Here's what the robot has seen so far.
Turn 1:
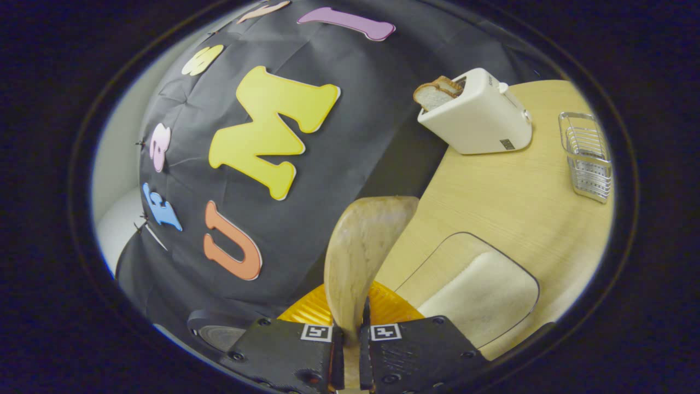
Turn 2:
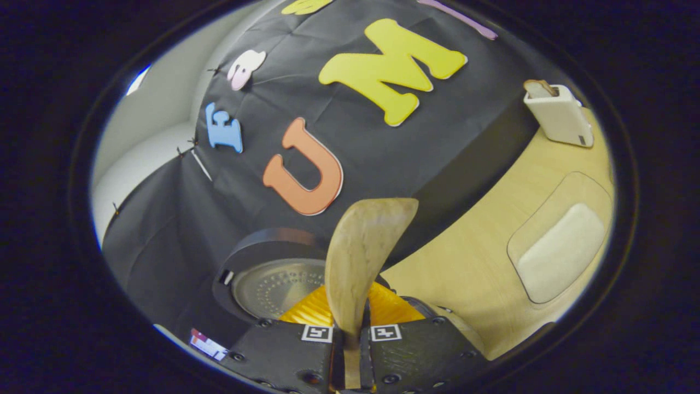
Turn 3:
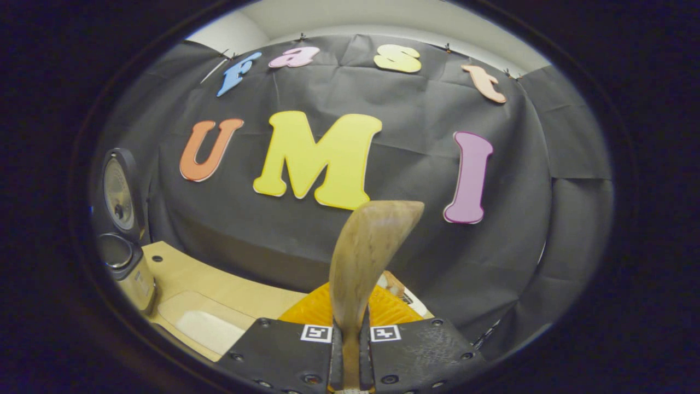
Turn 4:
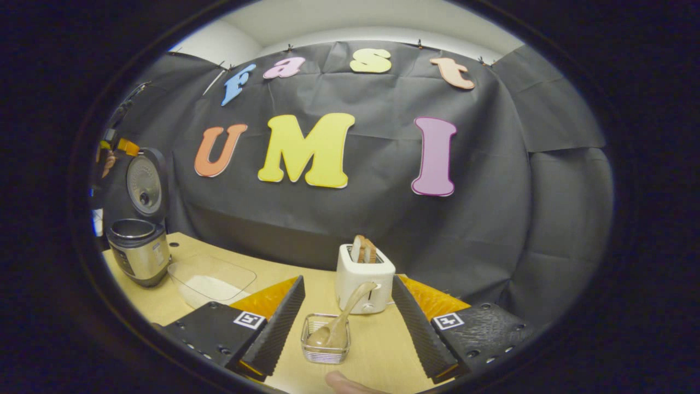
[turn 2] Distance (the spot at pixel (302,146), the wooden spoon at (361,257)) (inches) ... 21.8
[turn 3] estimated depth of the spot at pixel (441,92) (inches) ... 16.4
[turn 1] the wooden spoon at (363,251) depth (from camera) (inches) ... 3.0
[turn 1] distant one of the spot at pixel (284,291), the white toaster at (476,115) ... spot at pixel (284,291)
